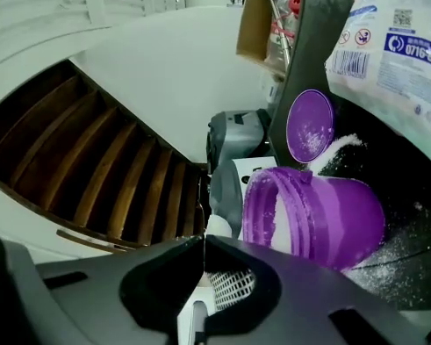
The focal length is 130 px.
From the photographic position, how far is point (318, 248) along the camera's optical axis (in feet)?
0.287

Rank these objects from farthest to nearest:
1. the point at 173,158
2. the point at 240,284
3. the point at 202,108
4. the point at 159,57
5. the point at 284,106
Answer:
the point at 173,158
the point at 202,108
the point at 159,57
the point at 284,106
the point at 240,284

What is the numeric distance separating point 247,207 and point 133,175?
1.187 m

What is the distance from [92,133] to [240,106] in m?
1.363

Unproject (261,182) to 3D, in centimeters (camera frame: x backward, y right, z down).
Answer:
(-20.1, 7.1, 1.5)

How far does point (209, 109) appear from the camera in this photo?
1.257 metres

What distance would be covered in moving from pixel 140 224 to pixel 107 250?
46.6cm

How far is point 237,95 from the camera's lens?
1.162 meters

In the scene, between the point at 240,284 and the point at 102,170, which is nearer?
the point at 240,284

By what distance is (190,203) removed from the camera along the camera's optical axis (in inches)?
65.25

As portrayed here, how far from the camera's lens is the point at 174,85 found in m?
1.042

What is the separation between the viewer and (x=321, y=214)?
9.4cm

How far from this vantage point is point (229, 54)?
884mm

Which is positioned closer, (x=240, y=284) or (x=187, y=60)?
(x=240, y=284)

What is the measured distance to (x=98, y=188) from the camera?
766mm

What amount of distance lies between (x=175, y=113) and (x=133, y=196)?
902 mm

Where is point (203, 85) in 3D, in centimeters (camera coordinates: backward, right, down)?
(-106.9, -10.3, -79.6)

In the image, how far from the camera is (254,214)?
23.5cm

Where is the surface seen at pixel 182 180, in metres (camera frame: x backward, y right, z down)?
(-1.602, -0.412, 0.098)

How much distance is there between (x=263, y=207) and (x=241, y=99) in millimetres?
1241

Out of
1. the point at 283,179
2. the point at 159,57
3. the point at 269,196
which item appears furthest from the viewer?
the point at 159,57

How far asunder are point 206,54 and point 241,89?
44.2cm

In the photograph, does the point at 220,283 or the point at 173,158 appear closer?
the point at 220,283
